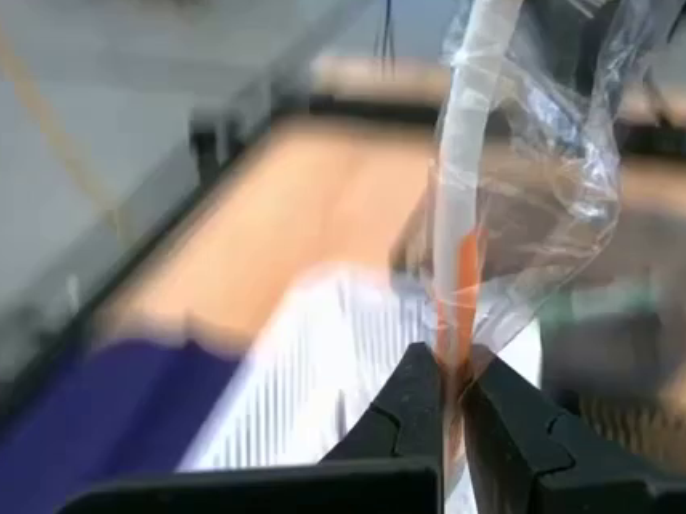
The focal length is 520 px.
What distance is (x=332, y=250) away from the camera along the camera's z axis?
470 mm

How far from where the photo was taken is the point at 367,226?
48.9cm

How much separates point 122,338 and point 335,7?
3.50 metres

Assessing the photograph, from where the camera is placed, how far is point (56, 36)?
3.47 metres

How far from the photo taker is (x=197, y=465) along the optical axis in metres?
0.25

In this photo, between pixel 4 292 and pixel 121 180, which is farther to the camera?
pixel 121 180

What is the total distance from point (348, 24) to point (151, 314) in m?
3.16

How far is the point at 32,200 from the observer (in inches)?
84.58

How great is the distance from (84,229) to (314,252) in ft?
5.77

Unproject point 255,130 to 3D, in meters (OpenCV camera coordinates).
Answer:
(-0.097, -0.144, 0.612)

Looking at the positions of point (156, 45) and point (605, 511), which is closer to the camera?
point (605, 511)

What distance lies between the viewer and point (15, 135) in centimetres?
256.4

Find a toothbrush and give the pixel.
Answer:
(467,170)

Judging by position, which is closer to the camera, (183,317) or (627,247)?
(627,247)

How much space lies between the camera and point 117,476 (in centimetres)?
33.1

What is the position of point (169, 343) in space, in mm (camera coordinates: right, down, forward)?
(-128, 65, 403)

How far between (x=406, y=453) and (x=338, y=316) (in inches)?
10.96

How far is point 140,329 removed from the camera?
1.390ft
